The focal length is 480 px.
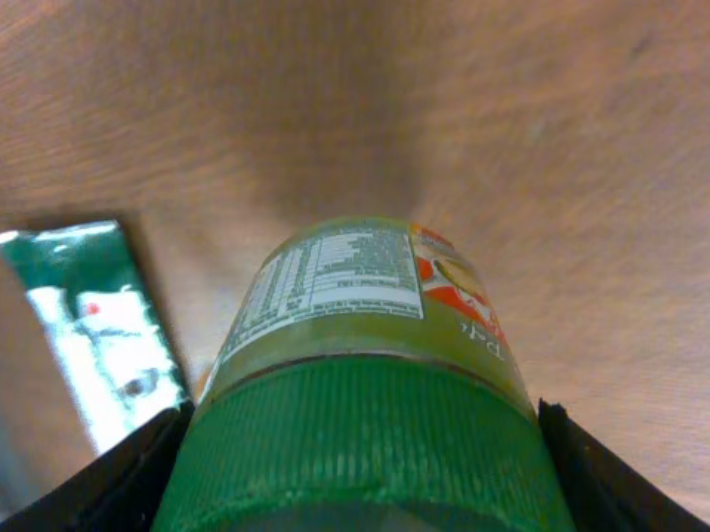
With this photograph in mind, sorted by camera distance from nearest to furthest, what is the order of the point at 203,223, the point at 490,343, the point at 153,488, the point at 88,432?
the point at 153,488, the point at 490,343, the point at 203,223, the point at 88,432

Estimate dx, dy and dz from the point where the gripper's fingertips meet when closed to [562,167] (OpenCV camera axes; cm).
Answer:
(6.7, -6.6, 5.8)

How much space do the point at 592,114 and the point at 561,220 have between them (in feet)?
0.114

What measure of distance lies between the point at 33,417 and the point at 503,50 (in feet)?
1.846

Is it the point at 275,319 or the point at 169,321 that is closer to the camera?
the point at 275,319

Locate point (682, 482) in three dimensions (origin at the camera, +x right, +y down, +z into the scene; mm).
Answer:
(118, 78, 172)

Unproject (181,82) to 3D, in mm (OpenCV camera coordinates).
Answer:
(-81, -86, 222)

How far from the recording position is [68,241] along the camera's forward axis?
0.304 m

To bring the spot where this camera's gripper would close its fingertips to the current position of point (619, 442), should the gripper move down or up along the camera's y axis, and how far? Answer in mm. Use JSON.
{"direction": "down", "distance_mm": 32}

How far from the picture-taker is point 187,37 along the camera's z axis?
21.1 cm

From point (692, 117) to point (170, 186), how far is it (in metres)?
0.226

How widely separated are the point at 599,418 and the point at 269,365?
154mm

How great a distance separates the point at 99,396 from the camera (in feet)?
1.193

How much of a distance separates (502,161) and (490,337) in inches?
3.70

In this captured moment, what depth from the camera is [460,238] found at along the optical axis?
0.180m

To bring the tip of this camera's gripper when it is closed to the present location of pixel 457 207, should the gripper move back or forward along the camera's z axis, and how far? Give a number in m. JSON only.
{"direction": "forward", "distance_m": 0.081}

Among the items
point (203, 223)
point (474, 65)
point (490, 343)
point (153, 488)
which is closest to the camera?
point (153, 488)

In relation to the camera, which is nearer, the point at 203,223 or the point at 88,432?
the point at 203,223

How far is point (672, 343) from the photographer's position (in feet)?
0.511

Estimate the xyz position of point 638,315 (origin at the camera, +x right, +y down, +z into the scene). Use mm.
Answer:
(94, 16, 158)

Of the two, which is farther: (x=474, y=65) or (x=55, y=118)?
(x=55, y=118)

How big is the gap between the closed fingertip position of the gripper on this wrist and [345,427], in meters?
0.037

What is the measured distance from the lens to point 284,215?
22.0 cm

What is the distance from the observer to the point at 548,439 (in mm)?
79

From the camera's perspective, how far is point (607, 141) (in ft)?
0.473

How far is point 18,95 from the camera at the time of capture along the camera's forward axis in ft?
0.963

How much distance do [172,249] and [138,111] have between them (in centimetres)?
7.5
